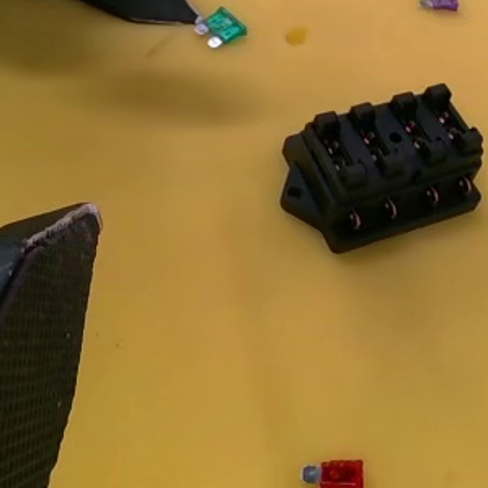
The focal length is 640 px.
Question: closest to cam between the black fuse box seen at (384,170) and the red fuse seen at (337,477)?
Answer: The red fuse

Question: What's the end-to-end length of the black fuse box seen at (384,170) in centimeters?
Answer: 7.5 cm

Question: What's the grasp width for the black fuse box seen at (384,170) in centimeters?
Answer: 4.8 cm

